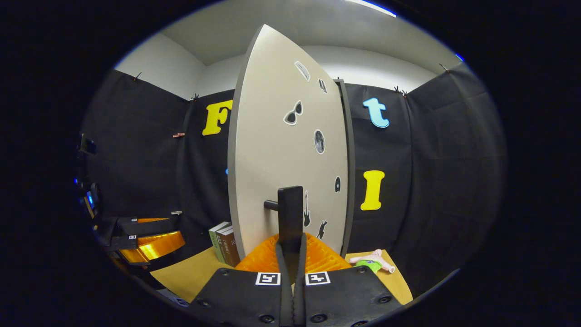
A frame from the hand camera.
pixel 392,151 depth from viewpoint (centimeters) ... 76
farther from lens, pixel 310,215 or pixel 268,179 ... pixel 310,215
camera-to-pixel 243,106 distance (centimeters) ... 12
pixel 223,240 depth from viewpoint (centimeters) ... 50
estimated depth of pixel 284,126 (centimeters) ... 16
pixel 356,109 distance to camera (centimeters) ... 80
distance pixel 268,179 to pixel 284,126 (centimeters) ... 7
